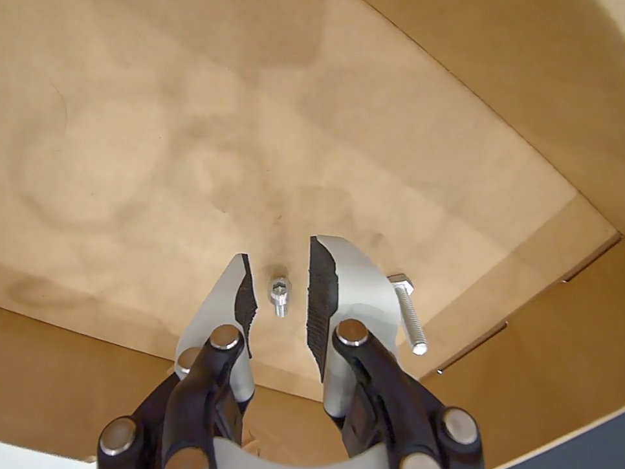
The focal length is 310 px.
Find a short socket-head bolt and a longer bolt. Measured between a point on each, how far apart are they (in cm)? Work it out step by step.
Short socket-head bolt: at (280, 295), depth ≈ 15.2 cm
Longer bolt: at (410, 312), depth ≈ 14.2 cm
Difference in the image plane ≈ 6.1 cm
Depth difference = 15.2 − 14.2 = 1.0 cm
Distance = √(difference in the image plane² + depth difference²) = √(6.1² + 1.0²) = 6.2 cm
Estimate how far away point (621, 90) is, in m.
0.05
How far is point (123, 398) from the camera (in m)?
0.17
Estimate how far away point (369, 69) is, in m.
0.10
